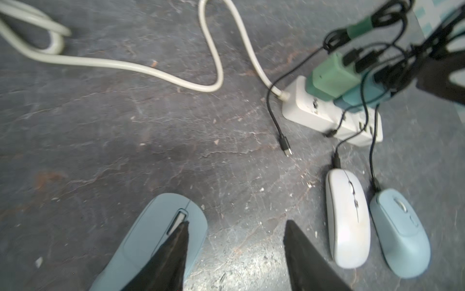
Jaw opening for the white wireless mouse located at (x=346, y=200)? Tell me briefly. Approximately 52 mm.
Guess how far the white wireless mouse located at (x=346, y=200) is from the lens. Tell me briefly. About 200 mm from the camera.
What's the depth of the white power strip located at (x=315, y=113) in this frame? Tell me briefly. Looks like 209 mm.
